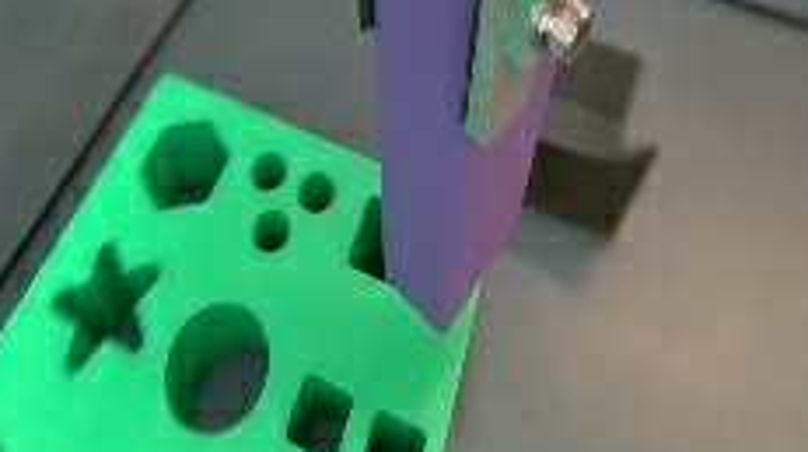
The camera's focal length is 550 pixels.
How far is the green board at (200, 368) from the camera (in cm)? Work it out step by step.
Real span ≈ 23.4 cm
Edges: (6, 326), (450, 424)
Apparent span = √((450 − 6)² + (424 − 326)²) = 455 px
Distance = focal length × real span / apparent span = 550 × 23.4 / 455 = 28.3 cm
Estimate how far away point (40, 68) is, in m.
0.364
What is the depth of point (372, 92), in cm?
43.0
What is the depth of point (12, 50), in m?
0.350
